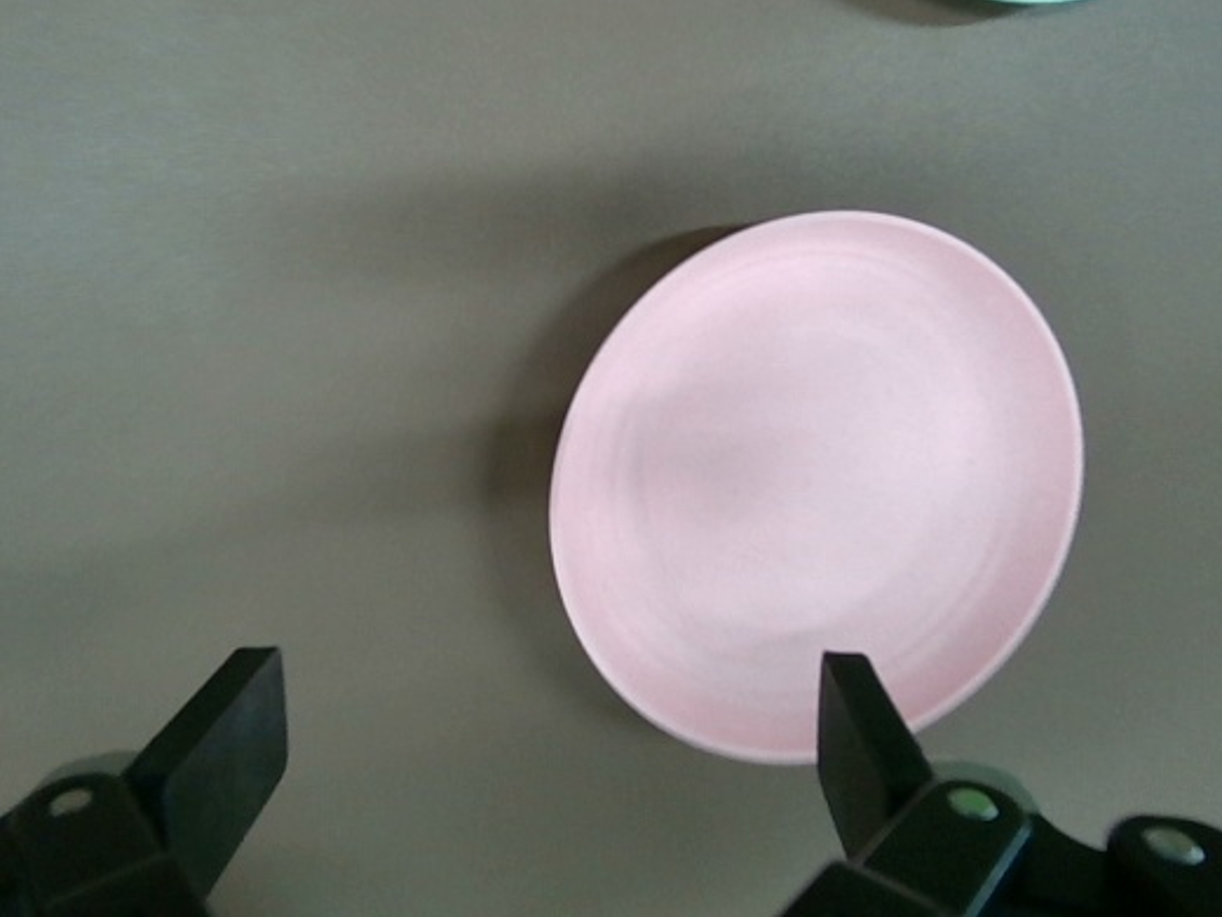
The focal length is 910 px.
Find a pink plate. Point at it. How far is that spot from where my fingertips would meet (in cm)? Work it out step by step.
Where the fingertips would meet: pixel (550, 707), depth ~ 16.4 cm
Pink plate: pixel (817, 481), depth ~ 34.0 cm
Ahead = object depth - fingertip depth = 34.0 - 16.4 = 17.6 cm
Right of the fingertips ~ 8.9 cm
Down from the fingertips ~ -1.8 cm
Straight-line distance = sqrt(ahead**2 + right**2 + down**2) = sqrt(17.6**2 + 8.9**2 + (-1.8)**2) = 19.8 cm
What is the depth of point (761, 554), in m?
0.339
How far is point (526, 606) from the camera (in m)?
0.325
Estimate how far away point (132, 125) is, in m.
0.268
